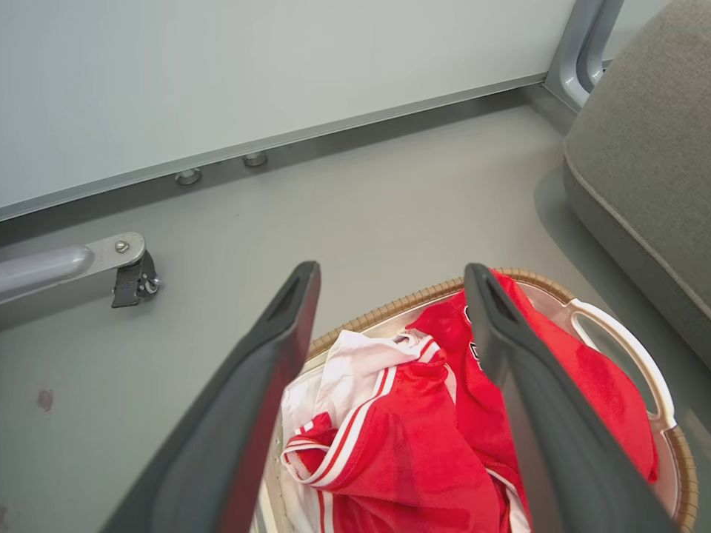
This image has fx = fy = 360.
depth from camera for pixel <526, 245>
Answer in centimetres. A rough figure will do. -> 51 cm
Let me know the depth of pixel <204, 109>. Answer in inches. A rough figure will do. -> 18 in
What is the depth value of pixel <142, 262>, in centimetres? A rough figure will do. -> 45 cm
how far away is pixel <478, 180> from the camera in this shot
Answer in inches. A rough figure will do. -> 23 in
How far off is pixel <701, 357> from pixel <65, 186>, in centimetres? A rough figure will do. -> 79 cm
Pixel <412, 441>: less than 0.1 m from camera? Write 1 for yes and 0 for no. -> 0
